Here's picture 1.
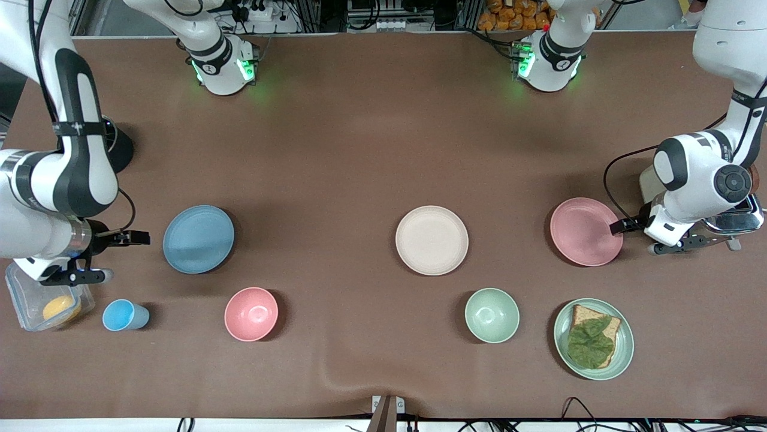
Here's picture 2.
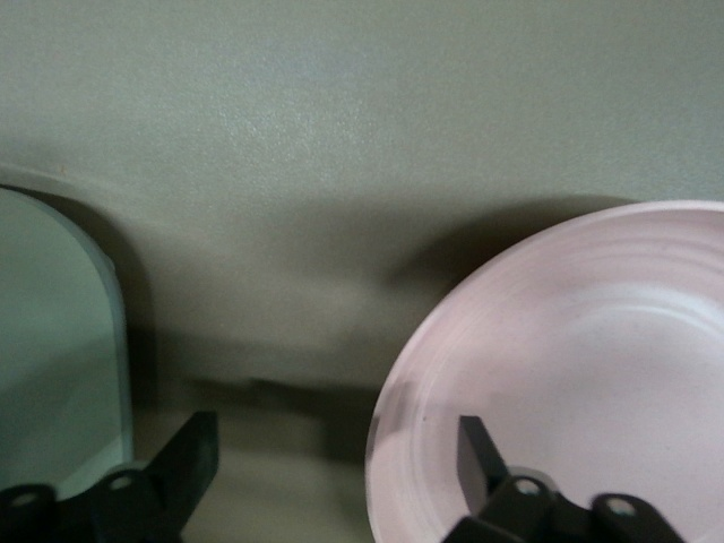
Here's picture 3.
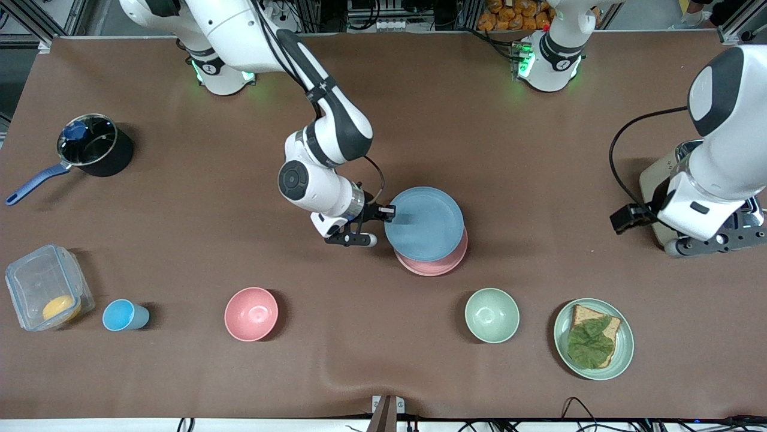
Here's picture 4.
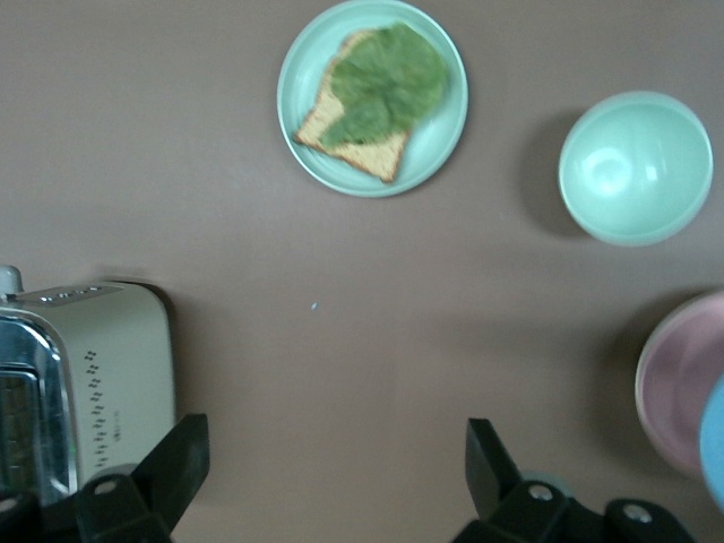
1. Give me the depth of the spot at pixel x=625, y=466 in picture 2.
18.0 cm.
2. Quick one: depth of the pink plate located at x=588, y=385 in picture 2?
17.4 cm.
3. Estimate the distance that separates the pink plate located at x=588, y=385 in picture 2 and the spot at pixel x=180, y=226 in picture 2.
17.2 cm.
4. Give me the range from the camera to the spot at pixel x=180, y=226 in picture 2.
16.9 cm.
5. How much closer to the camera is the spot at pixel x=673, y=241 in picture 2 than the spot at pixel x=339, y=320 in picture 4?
35.6 cm.
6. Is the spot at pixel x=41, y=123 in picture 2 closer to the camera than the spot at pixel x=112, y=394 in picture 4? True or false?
True.
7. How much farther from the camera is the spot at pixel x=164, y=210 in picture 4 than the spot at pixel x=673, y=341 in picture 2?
35.6 cm.
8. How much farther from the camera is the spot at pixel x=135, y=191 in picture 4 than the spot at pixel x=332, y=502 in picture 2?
33.5 cm.
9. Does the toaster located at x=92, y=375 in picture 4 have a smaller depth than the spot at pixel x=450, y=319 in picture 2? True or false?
False.
